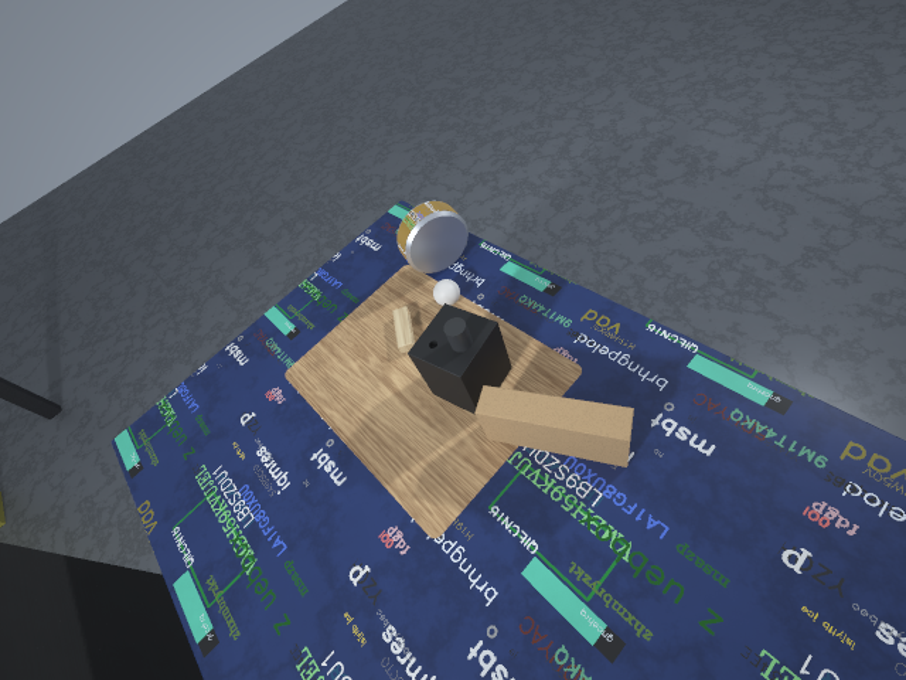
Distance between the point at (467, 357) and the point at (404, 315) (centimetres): 17
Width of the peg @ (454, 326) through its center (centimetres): 2
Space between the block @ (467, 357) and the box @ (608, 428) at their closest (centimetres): 1
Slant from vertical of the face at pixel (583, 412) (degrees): 90
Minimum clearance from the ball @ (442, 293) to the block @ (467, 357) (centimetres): 6
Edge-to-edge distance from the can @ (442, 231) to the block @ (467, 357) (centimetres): 12
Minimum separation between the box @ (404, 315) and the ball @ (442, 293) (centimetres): 4
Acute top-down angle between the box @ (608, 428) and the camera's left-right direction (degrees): 18
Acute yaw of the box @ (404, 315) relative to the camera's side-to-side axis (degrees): 79
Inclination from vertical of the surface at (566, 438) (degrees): 0
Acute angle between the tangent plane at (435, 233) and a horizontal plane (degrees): 90
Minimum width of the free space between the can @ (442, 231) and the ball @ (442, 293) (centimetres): 3
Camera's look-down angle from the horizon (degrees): 51
